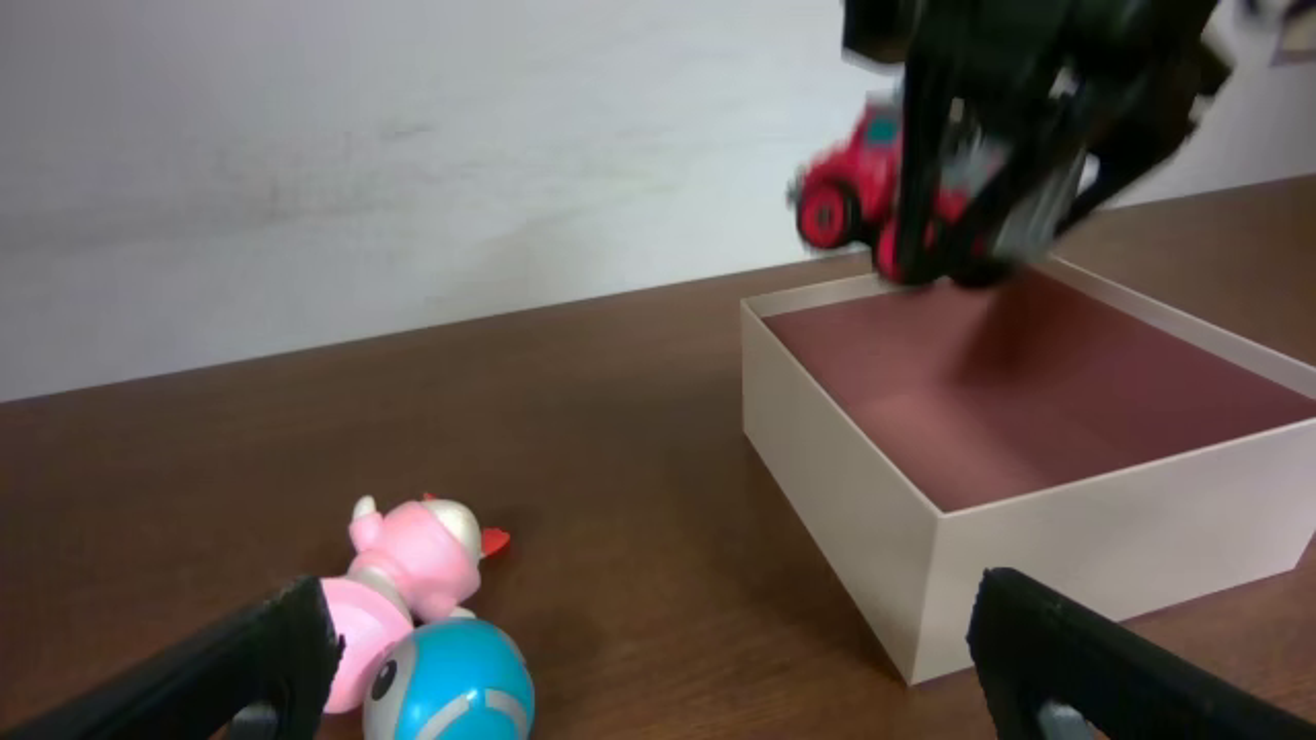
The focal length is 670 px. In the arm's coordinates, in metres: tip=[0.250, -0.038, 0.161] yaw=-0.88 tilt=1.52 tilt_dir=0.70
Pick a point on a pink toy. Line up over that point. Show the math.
Pink toy: pixel (422, 545)
Where the gripper would land: below the picture
Offset right in the picture ≈ -0.119 m
Offset up in the picture ≈ 0.159 m
Picture right, in the arm's axes = (cos(yaw), sin(yaw)) = (cos(-0.88), sin(-0.88)) = (0.637, -0.771)
Picture up, in the arm's axes = (-sin(yaw), cos(yaw)) = (0.771, 0.637)
Move = offset right · picture right + offset up · picture up = -0.119 · (0.637, -0.771) + 0.159 · (0.771, 0.637) = (0.047, 0.193) m
New position = tip + move = (0.250, -0.038) + (0.047, 0.193) = (0.297, 0.155) m
Length of the move = √(0.047² + 0.193²) = 0.199 m
Lined up before the move (within 0.02 m)? 0.199 ≥ 0.02, so no
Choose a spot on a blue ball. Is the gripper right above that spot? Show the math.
Blue ball: pixel (449, 689)
Where the gripper would land: below the picture
Offset right in the picture ≈ -0.079 m
Offset up in the picture ≈ 0.073 m
Picture right, in the arm's axes = (cos(yaw), sin(yaw)) = (cos(-0.88), sin(-0.88)) = (0.637, -0.771)
Picture up, in the arm's axes = (-sin(yaw), cos(yaw)) = (0.771, 0.637)
Move = offset right · picture right + offset up · picture up = -0.079 · (0.637, -0.771) + 0.073 · (0.771, 0.637) = (0.006, 0.107) m
New position = tip + move = (0.250, -0.038) + (0.006, 0.107) = (0.256, 0.069) m
Length of the move = √(0.006² + 0.107²) = 0.107 m
Lined up (within 0.02 m)? 0.107 ≥ 0.02, so no
